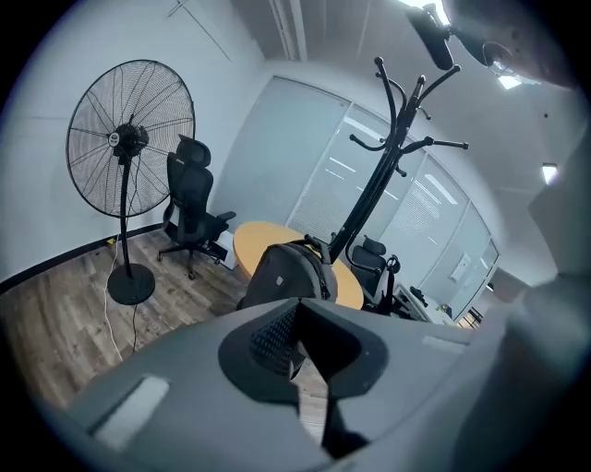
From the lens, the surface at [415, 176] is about 50 inches away.
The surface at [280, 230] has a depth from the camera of 47 inches.
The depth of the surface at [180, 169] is 28 inches.
